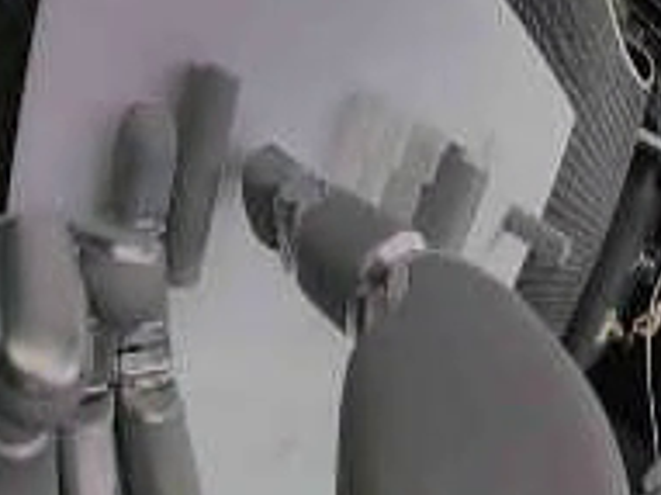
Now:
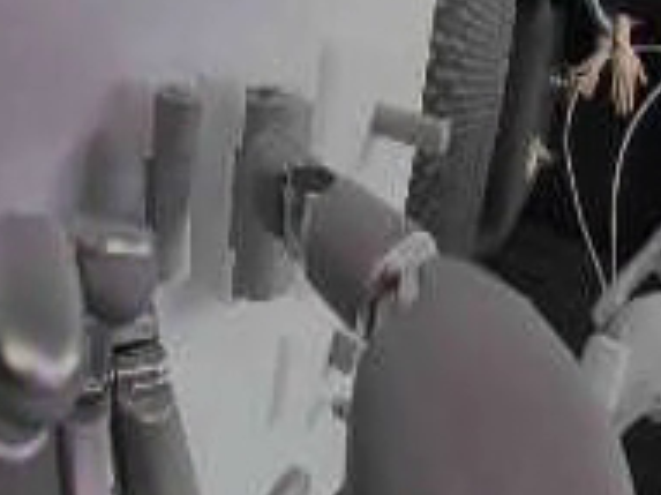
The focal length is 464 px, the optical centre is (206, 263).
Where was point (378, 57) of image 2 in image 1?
[513, 156]
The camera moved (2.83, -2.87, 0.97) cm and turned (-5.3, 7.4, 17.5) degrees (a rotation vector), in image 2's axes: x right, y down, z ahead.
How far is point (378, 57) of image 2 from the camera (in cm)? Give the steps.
In image 1: (513, 156)
Lens distortion: too large to triangulate
Estimated depth ≈ 25.1 cm
